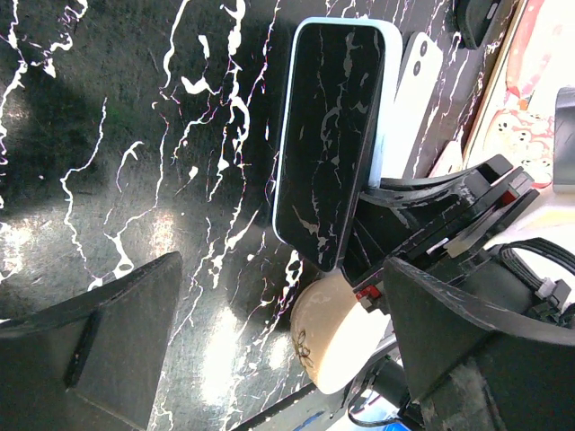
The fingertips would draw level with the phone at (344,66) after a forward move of 9.2 centimetres.
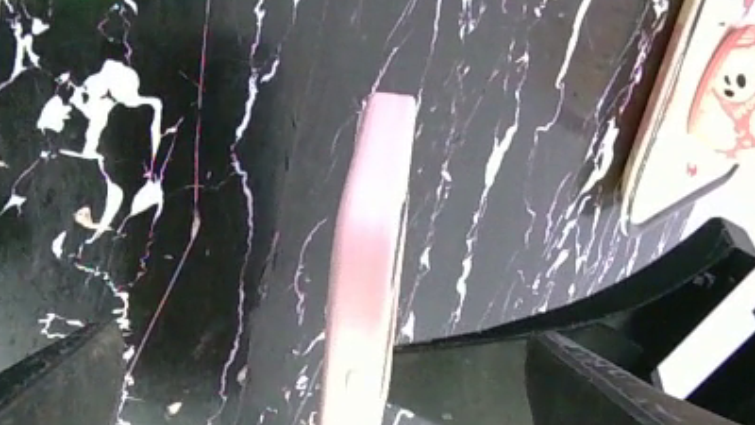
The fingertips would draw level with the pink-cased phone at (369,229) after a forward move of 0.5 centimetres.
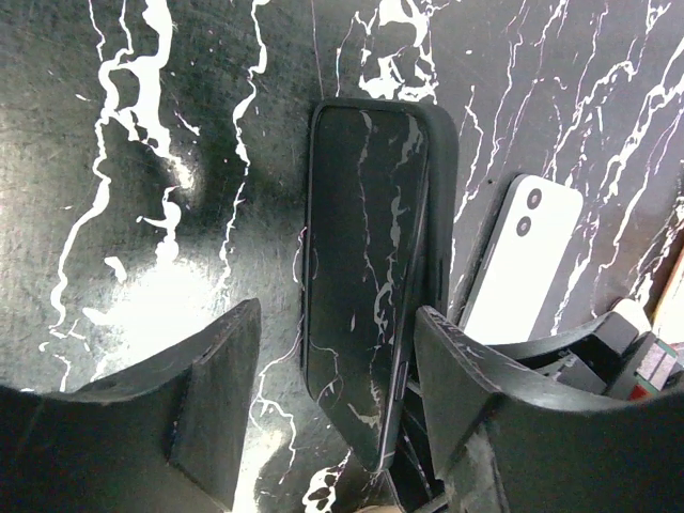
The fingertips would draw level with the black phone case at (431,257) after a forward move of 0.9 centimetres.
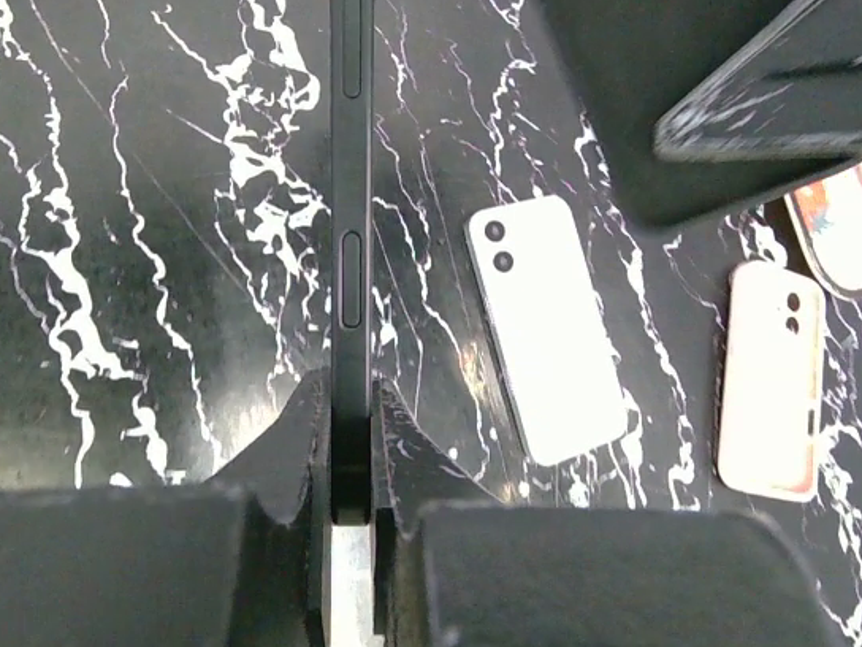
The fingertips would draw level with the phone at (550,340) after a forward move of 13.5 centimetres.
